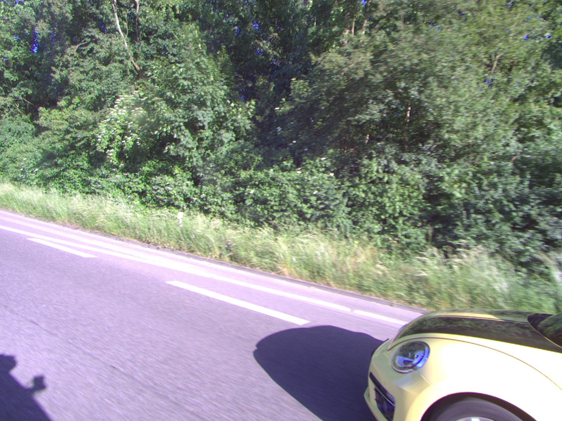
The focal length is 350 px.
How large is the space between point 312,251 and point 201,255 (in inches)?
145

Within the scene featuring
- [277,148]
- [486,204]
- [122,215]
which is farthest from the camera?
[277,148]

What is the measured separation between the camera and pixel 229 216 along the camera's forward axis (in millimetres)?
13728

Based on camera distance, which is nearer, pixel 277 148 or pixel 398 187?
pixel 398 187

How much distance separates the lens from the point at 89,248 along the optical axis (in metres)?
9.70

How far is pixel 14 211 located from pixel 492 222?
68.5 ft

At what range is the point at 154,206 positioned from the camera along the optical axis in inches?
644

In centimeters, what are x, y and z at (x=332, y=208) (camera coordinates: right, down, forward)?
(172, -6, 1160)

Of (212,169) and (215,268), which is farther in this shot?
(212,169)

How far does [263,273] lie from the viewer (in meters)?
9.26

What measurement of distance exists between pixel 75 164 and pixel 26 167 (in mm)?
5303

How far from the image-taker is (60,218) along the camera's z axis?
15.3 meters

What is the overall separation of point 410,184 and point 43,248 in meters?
10.3

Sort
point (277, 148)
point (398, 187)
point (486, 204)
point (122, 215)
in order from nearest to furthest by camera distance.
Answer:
point (486, 204) < point (398, 187) < point (122, 215) < point (277, 148)

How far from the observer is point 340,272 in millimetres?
8474

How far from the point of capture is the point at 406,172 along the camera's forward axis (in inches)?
427

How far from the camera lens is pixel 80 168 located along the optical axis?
21.1 m

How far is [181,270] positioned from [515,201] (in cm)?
900

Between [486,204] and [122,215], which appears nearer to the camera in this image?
[486,204]

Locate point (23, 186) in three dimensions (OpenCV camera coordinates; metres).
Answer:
(-15.17, -1.33, 20.86)

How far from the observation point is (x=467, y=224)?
31.0ft

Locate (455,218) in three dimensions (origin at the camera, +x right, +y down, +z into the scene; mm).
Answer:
(4992, 220, 9819)

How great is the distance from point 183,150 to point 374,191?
788cm
